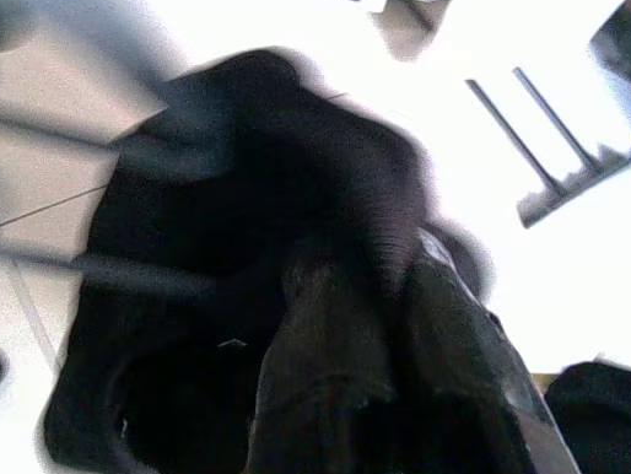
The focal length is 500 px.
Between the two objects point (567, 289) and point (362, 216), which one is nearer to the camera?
point (362, 216)

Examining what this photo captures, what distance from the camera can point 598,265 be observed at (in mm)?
959

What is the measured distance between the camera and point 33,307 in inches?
26.91

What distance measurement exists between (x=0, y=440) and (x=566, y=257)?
98.1cm

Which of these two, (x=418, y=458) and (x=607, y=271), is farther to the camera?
(x=607, y=271)

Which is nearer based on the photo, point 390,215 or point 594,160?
point 390,215

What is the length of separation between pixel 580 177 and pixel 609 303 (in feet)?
0.884

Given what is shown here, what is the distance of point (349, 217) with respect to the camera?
0.074 meters

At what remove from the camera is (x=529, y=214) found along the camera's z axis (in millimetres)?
954

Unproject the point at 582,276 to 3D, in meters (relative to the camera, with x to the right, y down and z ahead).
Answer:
(0.506, 0.075, 0.939)

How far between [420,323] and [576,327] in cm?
96.1

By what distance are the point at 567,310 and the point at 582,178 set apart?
304 mm

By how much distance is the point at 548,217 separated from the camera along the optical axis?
96.5 cm

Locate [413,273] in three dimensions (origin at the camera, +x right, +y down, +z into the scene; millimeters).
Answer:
(14, 5, 69)

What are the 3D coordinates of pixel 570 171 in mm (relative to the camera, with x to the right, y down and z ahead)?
(533, -138, 1028)

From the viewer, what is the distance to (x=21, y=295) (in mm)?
686

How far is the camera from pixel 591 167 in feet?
3.440

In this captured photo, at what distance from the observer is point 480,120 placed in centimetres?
100.8

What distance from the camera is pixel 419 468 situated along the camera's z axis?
0.063 m

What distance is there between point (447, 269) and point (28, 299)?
760 millimetres

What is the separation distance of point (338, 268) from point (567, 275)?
984 mm
